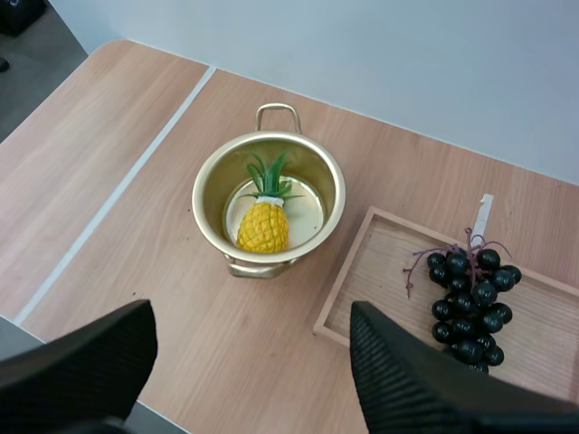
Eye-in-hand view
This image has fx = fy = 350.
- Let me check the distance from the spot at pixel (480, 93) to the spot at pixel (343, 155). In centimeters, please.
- Around 17.7 cm.
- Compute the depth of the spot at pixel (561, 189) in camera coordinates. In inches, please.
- Approximately 17.3 in.
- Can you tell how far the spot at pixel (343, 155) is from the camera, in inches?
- Estimated at 19.0 in.
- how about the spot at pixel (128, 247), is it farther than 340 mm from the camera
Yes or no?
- Yes.
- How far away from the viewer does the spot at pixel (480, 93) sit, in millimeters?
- Roughly 394 mm from the viewpoint.
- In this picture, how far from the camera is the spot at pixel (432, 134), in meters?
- About 0.481 m.
